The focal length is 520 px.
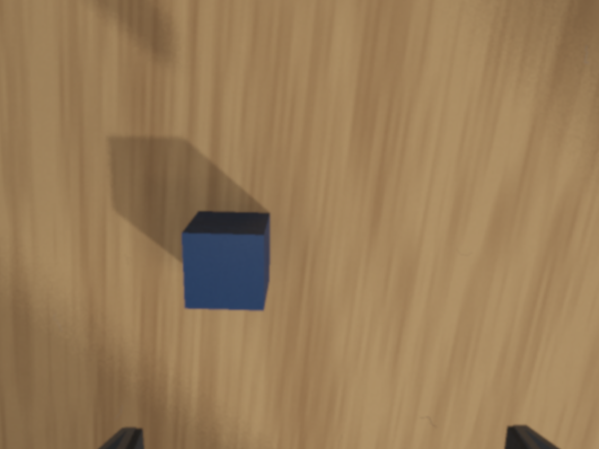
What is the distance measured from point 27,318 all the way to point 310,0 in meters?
0.177

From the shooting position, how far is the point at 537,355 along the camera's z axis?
22.8 cm

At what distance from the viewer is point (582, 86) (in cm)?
19.5

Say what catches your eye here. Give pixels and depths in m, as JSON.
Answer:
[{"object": "cube", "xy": [226, 261], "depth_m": 0.187}]

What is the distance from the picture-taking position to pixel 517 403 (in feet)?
0.770

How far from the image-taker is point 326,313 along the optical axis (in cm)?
22.4

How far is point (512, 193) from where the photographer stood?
0.207 m

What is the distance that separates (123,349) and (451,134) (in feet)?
0.542

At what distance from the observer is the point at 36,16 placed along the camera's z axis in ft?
0.626

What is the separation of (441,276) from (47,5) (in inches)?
7.28

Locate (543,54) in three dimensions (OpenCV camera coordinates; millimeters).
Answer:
(90, -63, 192)

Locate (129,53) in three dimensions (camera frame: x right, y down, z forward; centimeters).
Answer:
(-6.4, -6.4, 19.4)

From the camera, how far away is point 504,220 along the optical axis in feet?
0.690

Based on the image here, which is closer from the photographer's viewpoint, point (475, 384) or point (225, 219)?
point (225, 219)

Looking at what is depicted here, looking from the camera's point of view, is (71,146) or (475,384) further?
(475,384)

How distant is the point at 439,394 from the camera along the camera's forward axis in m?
0.234

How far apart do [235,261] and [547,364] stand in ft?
0.476
